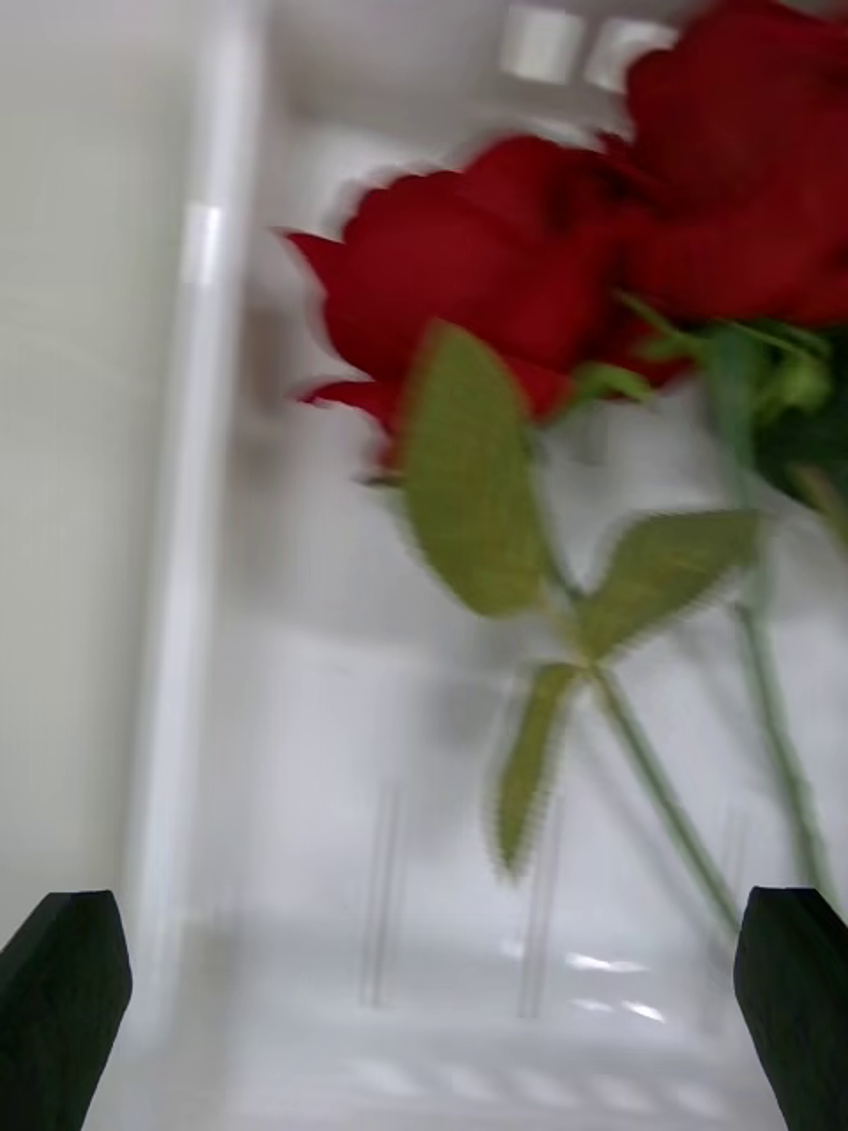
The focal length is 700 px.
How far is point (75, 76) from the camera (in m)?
0.21
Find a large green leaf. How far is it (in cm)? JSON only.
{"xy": [463, 449], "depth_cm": 14.1}
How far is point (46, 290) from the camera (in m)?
0.21
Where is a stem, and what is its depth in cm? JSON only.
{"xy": [732, 363], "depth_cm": 17.7}
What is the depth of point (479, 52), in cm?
18.7
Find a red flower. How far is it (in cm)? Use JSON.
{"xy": [534, 253], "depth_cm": 14.7}
